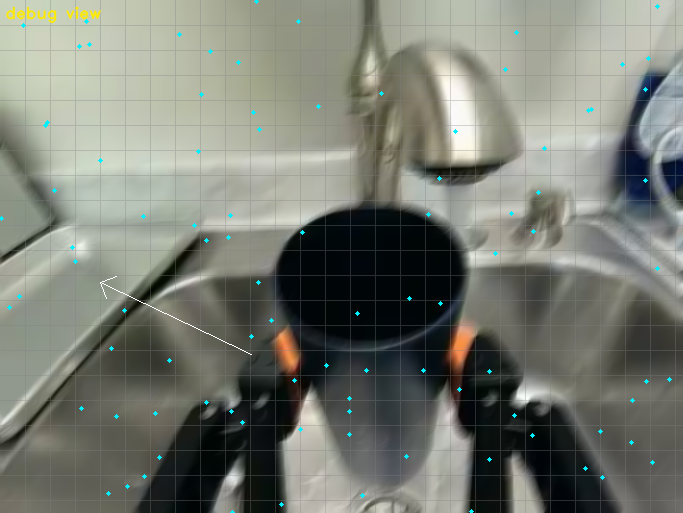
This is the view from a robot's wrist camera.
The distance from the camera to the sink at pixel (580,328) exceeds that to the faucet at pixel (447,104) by 166 mm.
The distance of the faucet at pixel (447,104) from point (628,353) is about 293 mm.
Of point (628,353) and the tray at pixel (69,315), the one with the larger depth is the tray at pixel (69,315).
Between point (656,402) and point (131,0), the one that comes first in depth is point (656,402).
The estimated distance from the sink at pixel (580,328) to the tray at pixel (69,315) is 523 mm.
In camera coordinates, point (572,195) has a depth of 380 mm.
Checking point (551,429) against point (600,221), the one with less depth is point (551,429).
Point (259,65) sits 381 mm from the camera.
